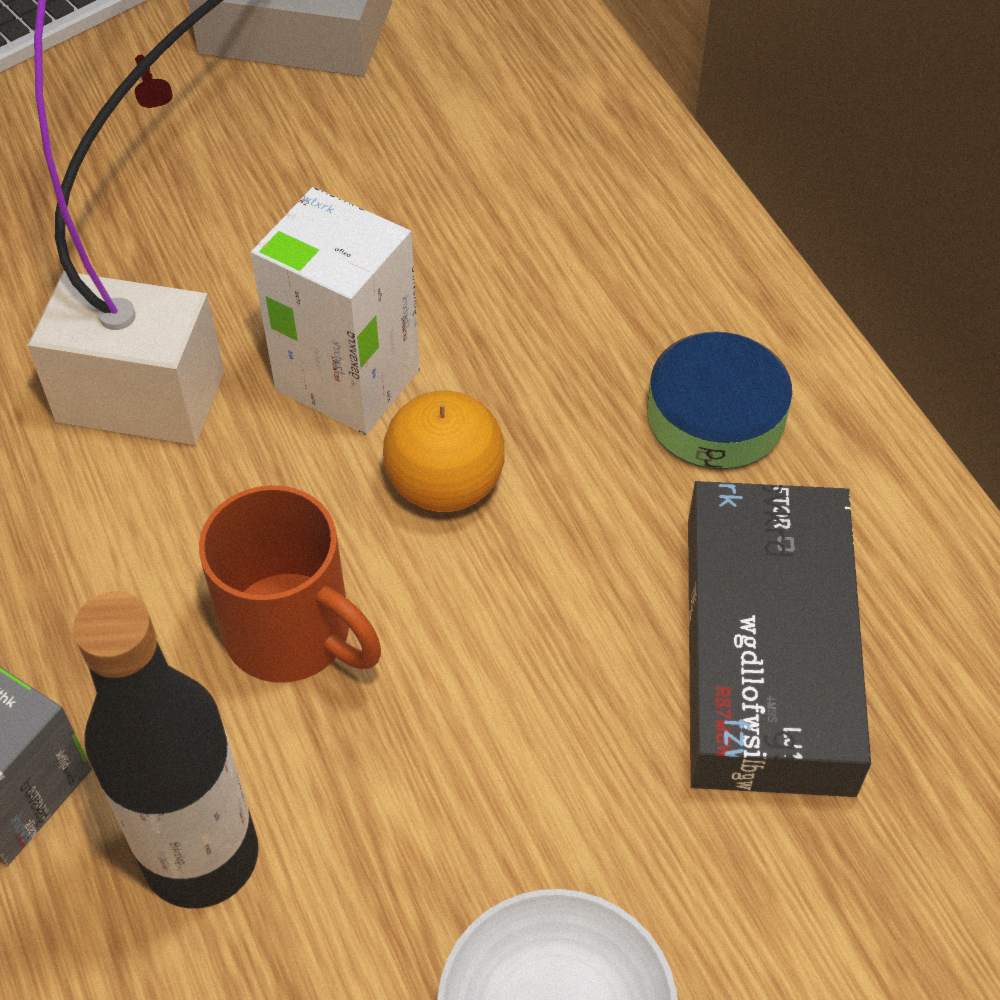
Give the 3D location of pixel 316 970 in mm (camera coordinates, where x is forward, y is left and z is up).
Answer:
(788, 90, -232)

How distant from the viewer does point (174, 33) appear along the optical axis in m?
0.989

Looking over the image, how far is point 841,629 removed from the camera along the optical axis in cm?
85.2

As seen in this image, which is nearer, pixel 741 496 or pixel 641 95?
pixel 741 496

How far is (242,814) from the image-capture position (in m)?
0.774

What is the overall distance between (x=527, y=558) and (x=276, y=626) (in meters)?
0.166

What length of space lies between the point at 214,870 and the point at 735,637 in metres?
0.293

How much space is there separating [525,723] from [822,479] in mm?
242

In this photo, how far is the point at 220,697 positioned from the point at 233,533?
9.1 centimetres

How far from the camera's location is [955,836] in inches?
32.64

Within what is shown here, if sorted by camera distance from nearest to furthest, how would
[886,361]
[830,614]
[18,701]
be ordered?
[18,701]
[830,614]
[886,361]

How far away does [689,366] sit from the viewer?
96.4cm

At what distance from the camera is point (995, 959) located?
0.792m

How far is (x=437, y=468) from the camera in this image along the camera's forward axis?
2.942ft

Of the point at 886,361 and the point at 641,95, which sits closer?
the point at 641,95

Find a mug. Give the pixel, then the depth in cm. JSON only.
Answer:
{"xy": [276, 560], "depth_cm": 90.3}

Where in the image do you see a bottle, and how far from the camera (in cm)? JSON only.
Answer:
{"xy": [163, 759], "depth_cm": 68.5}

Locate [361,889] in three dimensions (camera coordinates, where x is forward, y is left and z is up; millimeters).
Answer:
(812, 70, -198)

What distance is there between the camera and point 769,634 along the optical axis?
2.789ft
